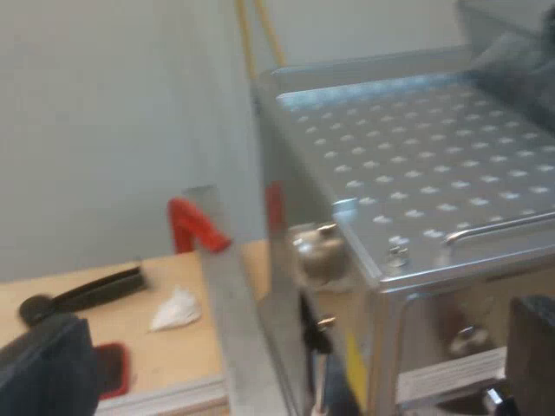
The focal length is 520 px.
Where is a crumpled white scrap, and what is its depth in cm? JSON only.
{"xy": [178, 308], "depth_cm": 61.7}
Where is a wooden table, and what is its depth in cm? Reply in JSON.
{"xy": [173, 347], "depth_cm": 60.1}
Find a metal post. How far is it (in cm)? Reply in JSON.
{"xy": [234, 321], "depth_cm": 56.7}
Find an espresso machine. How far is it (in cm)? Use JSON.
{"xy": [416, 173], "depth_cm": 29.0}
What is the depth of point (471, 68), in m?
0.40
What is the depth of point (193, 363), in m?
0.58
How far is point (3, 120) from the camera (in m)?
0.71
